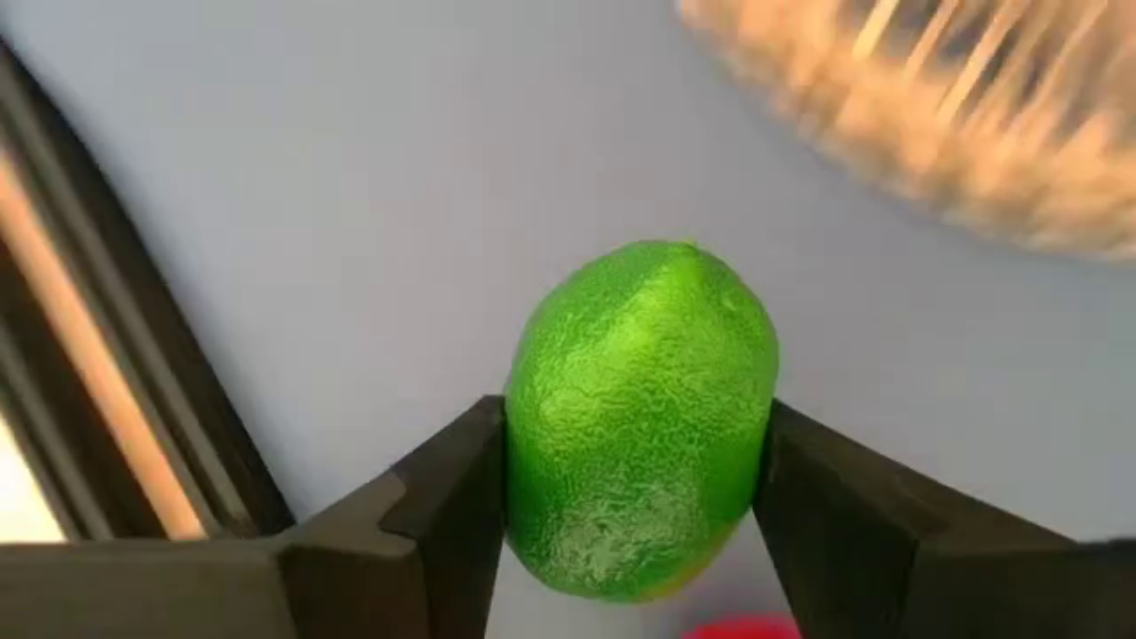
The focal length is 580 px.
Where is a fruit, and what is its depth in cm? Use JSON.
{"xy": [645, 361], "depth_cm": 8.4}
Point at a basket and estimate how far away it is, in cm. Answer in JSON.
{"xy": [964, 96], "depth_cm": 18.9}
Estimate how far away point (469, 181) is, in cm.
21.8
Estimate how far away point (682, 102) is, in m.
0.21
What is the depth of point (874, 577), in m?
0.07
